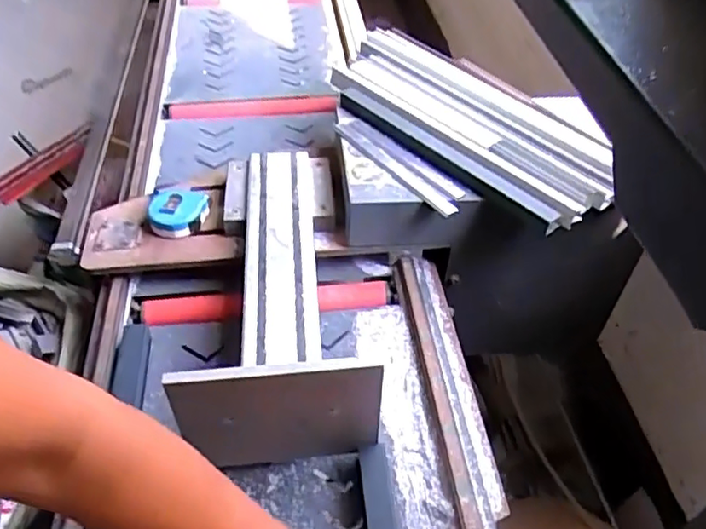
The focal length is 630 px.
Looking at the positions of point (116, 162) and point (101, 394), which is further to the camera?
point (116, 162)

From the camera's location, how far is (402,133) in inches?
34.67

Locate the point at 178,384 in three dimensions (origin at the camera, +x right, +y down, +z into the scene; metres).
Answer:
(-0.143, 0.099, 0.520)

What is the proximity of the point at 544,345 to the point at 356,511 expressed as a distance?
18.73 inches

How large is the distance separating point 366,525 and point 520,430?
838 mm

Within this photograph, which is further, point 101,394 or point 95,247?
point 95,247

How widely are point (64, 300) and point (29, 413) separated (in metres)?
0.56

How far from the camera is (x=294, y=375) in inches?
20.88

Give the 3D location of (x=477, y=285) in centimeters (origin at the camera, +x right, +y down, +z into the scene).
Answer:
(17.3, 2.9, 87.4)

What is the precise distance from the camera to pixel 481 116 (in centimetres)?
88.1

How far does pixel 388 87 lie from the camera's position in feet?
3.04

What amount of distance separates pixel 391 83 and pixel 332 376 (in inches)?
21.43

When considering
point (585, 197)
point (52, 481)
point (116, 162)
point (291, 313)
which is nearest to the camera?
point (52, 481)

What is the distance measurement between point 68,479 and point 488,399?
0.86m

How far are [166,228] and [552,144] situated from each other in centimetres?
50.6

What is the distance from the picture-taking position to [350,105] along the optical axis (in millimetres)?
927

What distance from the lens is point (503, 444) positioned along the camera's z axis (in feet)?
4.44

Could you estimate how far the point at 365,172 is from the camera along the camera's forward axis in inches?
31.71

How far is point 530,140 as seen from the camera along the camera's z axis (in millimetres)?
828

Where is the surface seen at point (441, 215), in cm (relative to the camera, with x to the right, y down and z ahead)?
(10.6, -5.8, 75.1)

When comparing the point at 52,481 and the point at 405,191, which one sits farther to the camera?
the point at 405,191

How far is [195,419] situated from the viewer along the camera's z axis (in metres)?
0.56

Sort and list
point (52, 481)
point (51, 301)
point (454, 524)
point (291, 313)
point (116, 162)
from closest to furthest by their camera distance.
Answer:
point (52, 481) → point (454, 524) → point (291, 313) → point (51, 301) → point (116, 162)
